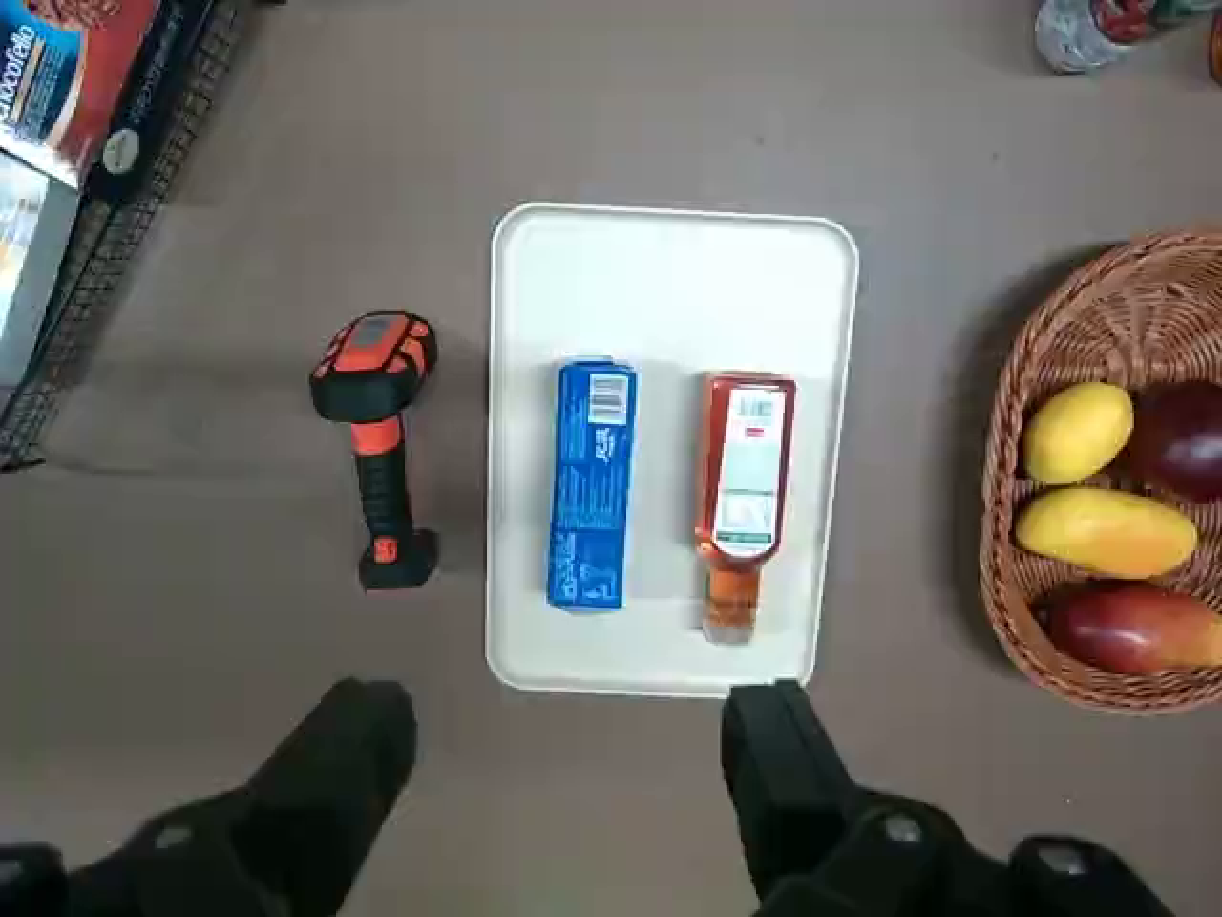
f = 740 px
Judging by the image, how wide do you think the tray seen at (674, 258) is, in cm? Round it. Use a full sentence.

The physical width of the tray seen at (674, 258) comes out to 27 centimetres.

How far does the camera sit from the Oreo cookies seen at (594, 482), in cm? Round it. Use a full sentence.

Looking through the camera, the Oreo cookies seen at (594, 482) is about 51 centimetres away.

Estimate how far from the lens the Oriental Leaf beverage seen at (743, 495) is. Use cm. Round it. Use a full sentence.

Measured from the camera, the Oriental Leaf beverage seen at (743, 495) is 51 centimetres away.

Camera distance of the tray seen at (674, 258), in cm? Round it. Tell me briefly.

The tray seen at (674, 258) sits 54 centimetres from the camera.

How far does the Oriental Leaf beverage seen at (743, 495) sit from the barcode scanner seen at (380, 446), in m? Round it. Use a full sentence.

Measured point to point, the barcode scanner seen at (380, 446) and the Oriental Leaf beverage seen at (743, 495) are 0.25 metres apart.

